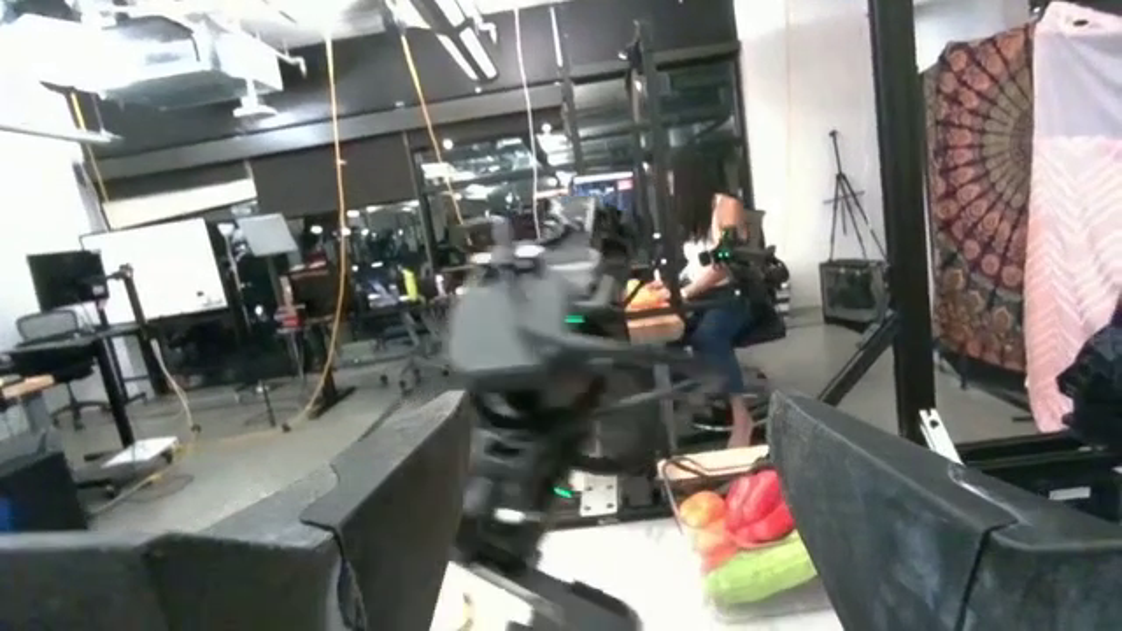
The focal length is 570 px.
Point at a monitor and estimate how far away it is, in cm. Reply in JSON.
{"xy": [67, 272], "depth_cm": 305.4}
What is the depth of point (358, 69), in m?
4.469
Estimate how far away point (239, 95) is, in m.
4.351
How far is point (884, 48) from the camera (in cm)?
64.4
